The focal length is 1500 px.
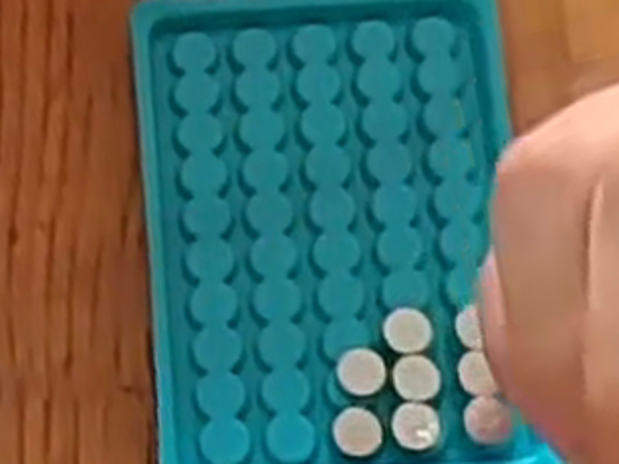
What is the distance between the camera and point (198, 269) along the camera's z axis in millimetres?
374

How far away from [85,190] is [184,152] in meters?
0.028

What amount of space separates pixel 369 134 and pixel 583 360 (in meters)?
0.222

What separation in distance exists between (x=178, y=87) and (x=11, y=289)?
0.068 metres

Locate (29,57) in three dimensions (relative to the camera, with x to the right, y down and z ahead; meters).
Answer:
(-0.075, -0.047, 0.398)

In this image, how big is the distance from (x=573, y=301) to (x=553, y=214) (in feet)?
0.034

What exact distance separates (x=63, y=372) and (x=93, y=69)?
0.275 feet

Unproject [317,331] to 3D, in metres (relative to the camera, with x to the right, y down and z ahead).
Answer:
(0.002, 0.024, 0.370)

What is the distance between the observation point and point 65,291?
37.8cm

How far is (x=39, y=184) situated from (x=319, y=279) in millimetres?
78

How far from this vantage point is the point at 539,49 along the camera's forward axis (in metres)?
0.414

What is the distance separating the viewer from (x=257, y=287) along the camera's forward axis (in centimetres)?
37.3

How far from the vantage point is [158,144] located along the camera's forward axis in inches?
15.11

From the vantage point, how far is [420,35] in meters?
0.399

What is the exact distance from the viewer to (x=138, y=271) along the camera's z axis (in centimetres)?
38.0

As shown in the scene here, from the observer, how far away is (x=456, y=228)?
0.381m

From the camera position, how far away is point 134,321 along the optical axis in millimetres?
376

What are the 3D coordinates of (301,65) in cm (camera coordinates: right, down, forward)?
(-0.2, -4.4, 39.5)
